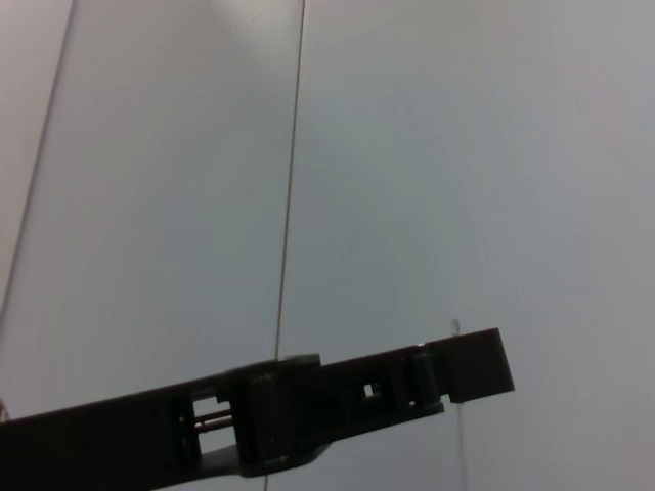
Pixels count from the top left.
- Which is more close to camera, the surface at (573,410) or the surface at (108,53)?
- the surface at (573,410)
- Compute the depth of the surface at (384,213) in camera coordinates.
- 547 millimetres
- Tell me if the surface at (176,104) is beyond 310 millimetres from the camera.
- yep
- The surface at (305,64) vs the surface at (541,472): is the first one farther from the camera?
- yep
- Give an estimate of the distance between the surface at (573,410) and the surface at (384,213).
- 220 millimetres
